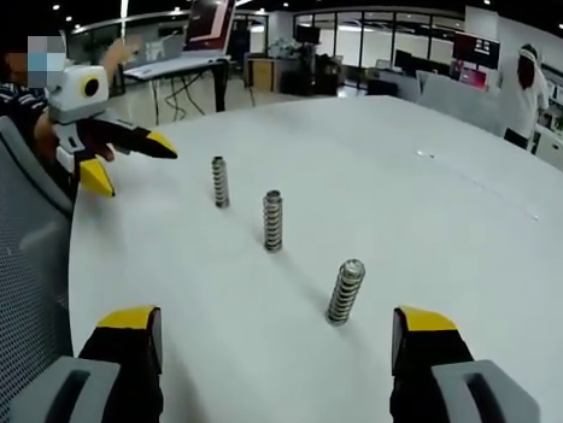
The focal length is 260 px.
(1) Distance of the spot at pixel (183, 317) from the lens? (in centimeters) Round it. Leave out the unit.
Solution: 17
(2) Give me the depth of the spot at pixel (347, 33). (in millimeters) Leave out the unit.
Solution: 4855
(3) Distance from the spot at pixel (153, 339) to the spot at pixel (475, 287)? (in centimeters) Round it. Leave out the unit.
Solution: 26
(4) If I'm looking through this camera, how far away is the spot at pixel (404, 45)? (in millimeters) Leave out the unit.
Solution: 4136
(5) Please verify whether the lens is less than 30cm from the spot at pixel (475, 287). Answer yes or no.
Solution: Yes.
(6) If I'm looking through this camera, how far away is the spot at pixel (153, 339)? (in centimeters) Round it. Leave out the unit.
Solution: 7
